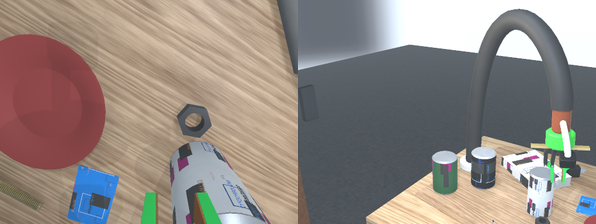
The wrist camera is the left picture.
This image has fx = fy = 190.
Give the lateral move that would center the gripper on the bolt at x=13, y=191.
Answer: Left: 19.4 cm
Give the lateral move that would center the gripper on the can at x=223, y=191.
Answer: Right: 3.5 cm
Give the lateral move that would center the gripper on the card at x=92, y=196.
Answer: Left: 9.4 cm
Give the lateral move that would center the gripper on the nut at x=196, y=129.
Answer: Right: 3.4 cm
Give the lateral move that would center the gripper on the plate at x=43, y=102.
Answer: Left: 14.2 cm
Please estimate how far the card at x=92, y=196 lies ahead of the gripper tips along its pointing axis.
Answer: Approx. 12.6 cm
